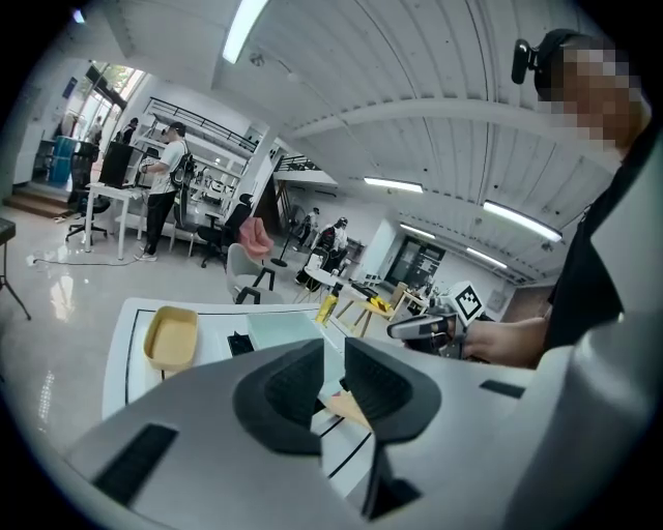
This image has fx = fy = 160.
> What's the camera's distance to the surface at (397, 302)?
About 3.2 metres from the camera.
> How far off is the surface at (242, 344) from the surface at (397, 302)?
Roughly 3.4 metres in a straight line.
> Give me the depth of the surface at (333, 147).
It's roughly 2.9 metres from the lens.
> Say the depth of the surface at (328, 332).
It's about 0.6 metres away.
